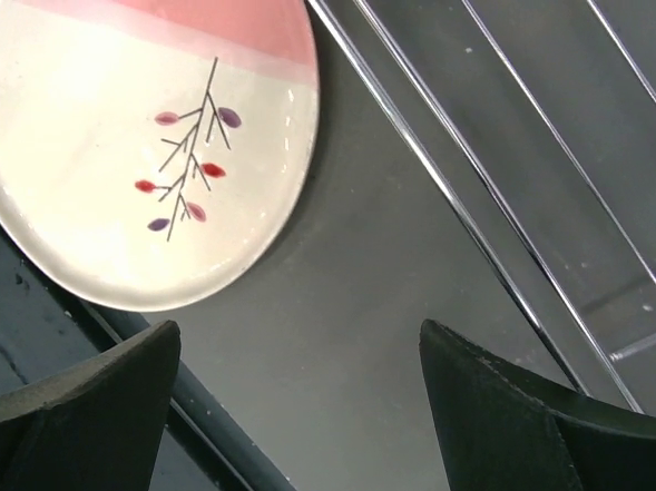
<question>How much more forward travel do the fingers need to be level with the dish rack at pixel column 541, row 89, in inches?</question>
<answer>~3.4 inches</answer>
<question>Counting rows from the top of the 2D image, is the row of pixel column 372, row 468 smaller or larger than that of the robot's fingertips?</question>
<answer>larger</answer>
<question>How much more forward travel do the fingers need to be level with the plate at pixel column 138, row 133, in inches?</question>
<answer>~4.5 inches</answer>
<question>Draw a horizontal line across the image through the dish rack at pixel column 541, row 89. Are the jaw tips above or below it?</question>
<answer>below</answer>
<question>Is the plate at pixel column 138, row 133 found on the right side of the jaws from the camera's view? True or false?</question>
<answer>false</answer>
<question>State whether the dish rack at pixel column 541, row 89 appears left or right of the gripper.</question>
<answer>right</answer>
